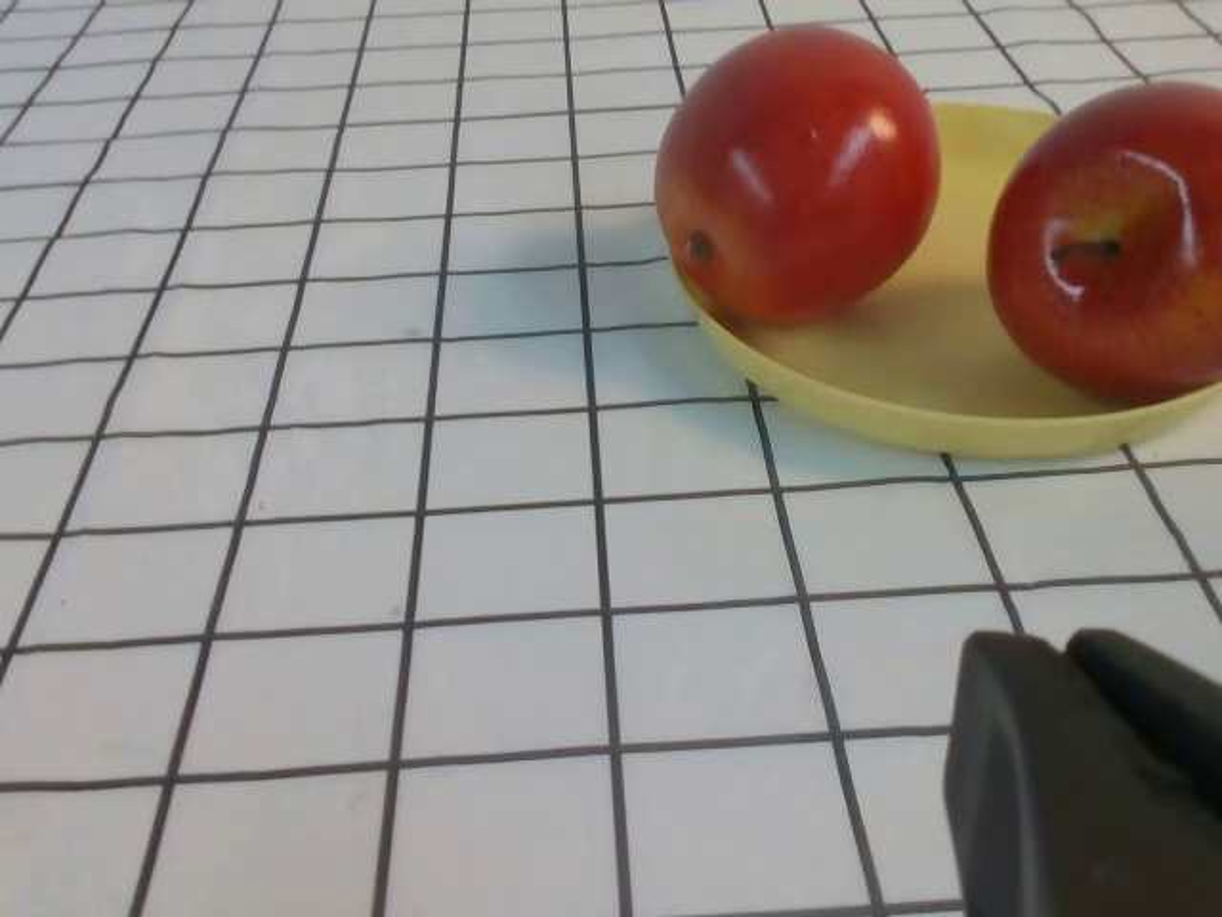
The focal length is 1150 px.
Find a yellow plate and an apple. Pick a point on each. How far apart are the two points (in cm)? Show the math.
Yellow plate: pixel (919, 371), depth ≈ 34.0 cm
Apple: pixel (799, 157), depth ≈ 30.8 cm
Difference in the image plane ≈ 6.8 cm
Depth difference = 34.0 − 30.8 = 3.2 cm
Distance = √(difference in the image plane² + depth difference²) = √(6.8² + 3.2²) = 7.5 cm
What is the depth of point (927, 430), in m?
0.30
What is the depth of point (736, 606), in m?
0.28
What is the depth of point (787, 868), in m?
0.23
